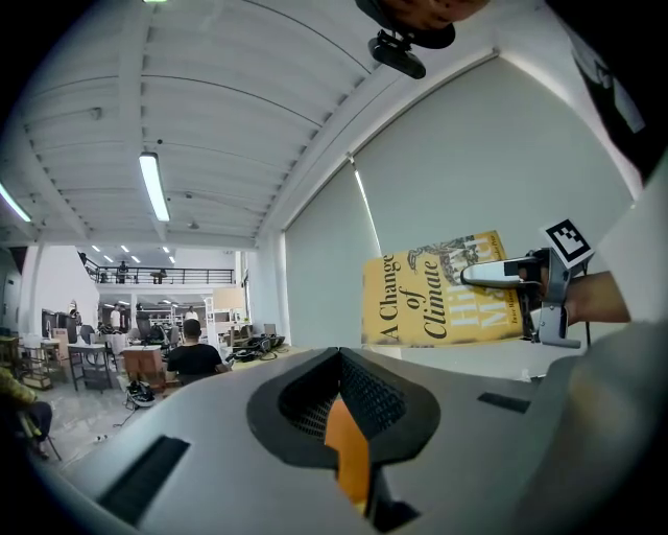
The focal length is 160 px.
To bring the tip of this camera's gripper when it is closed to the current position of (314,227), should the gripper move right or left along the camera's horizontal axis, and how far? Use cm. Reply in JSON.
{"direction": "left", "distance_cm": 26.9}

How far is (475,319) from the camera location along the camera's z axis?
161mm

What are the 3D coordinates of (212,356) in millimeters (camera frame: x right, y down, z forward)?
(-1182, 849, 1166)

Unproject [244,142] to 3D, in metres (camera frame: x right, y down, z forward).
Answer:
(-0.956, -1.321, 1.261)

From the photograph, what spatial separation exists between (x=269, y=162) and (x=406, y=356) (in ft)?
7.880

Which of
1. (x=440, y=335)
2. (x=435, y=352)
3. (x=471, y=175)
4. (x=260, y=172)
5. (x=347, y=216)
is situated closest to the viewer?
(x=440, y=335)

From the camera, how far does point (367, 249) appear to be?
129.3 centimetres

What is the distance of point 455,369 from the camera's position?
73.5cm

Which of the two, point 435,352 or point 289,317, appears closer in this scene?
point 435,352

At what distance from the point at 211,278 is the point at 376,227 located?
4.837 metres

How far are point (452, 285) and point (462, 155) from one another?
1.089 meters

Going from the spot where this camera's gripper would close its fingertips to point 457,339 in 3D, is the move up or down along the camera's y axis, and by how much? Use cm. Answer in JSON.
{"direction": "down", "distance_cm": 3.9}

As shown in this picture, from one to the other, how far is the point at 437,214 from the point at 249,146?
6.247ft

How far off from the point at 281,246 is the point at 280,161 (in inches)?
51.76

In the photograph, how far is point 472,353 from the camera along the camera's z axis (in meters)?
0.682

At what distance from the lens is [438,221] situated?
864 mm

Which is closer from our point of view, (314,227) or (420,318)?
(420,318)

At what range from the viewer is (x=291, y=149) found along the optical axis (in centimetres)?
152.2

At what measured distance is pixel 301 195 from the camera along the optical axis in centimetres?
194.4

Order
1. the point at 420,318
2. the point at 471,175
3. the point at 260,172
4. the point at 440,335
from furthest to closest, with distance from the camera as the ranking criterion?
1. the point at 260,172
2. the point at 471,175
3. the point at 420,318
4. the point at 440,335

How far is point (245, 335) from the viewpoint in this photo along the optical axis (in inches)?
125.64

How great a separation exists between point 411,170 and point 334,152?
86.0cm

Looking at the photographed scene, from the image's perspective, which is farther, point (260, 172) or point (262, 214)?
point (262, 214)

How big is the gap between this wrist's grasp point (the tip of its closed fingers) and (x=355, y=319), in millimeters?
1357

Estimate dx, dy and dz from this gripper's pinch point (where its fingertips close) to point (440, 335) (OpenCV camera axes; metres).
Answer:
(0.133, 0.038, 0.070)

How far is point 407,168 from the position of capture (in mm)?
1001

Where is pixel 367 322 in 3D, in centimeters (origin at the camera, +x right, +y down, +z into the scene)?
(5.4, 9.2, 25.7)
